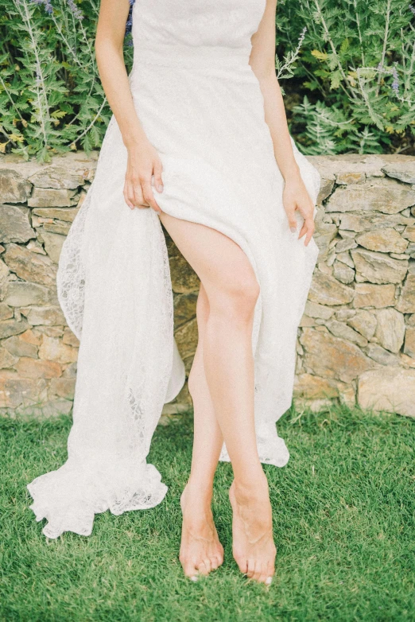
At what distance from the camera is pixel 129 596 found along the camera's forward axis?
1.72m

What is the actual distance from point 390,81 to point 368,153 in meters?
0.31

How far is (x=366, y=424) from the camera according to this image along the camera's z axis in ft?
8.34

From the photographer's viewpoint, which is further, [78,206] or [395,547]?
[78,206]

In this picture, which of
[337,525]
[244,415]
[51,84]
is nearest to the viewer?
[244,415]

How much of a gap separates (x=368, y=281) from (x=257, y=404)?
697 millimetres

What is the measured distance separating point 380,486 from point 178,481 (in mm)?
724

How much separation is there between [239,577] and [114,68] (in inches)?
61.2

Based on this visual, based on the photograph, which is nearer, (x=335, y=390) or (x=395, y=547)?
(x=395, y=547)

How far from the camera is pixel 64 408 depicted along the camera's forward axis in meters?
2.61

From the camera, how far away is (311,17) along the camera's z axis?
8.21ft

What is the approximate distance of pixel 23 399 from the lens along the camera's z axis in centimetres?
260

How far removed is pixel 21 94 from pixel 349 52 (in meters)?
1.37

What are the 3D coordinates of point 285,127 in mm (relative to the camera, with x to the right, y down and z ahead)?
(263, -622, 2049)

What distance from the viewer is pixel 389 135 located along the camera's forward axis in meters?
2.78

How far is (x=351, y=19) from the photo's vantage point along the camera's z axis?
2547 mm

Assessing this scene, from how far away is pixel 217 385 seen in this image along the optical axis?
171 cm

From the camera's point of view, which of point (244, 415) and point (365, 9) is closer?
point (244, 415)

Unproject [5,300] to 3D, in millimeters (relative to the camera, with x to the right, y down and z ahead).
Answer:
(-825, -44, 2461)

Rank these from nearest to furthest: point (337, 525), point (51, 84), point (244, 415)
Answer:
point (244, 415) < point (337, 525) < point (51, 84)

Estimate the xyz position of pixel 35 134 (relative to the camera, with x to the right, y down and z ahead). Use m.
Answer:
(-0.67, -0.68, 2.34)

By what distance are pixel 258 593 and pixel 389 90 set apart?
203cm

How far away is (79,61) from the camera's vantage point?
2.37m
